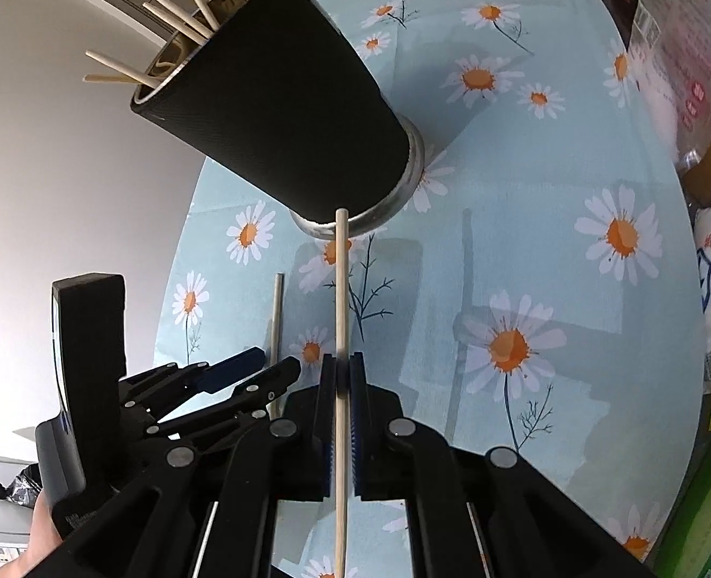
> Give me the range from the camera to the holder at [285, 106].
Estimated at 129 millimetres.
> Camera-to-spot at [314, 43] range?
The spot at [314, 43] sits about 115 millimetres away.
> how much behind the spot at [344, 47] is the spot at [406, 41]
Approximately 120 millimetres.
> What's the depth to the spot at [85, 311]?
About 91 millimetres.
